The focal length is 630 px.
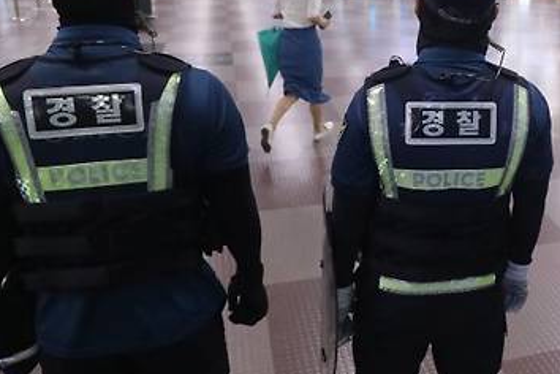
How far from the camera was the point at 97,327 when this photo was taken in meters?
1.46

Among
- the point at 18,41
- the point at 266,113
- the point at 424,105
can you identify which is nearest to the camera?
the point at 424,105

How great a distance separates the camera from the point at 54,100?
1.31 meters

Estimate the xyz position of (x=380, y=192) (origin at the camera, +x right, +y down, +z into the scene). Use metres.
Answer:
(0.26, 0.01, 1.61)

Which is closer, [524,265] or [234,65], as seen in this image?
[524,265]

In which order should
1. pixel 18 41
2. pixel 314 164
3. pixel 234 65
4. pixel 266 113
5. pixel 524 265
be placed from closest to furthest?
pixel 524 265
pixel 314 164
pixel 266 113
pixel 234 65
pixel 18 41

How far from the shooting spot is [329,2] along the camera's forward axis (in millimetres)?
14999

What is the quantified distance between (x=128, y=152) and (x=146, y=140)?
0.15 ft

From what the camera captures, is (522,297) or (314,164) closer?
(522,297)

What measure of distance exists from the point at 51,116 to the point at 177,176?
30 centimetres

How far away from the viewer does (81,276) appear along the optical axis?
141cm

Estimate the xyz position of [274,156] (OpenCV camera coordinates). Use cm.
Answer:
(-4, -26, 520)

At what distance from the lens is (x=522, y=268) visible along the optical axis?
1758mm

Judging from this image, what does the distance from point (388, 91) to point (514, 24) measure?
37.7ft

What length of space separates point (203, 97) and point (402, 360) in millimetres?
860

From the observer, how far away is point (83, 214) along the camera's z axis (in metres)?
1.36

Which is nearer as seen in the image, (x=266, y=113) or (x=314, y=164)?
(x=314, y=164)

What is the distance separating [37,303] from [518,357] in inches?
83.3

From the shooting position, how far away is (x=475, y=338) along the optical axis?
1.67 m

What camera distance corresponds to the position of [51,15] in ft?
41.5

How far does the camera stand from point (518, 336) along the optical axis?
9.75 feet

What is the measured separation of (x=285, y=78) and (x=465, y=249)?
3589 millimetres

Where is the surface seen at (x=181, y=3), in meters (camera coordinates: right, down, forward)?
(-2.19, -4.06, 13.76)
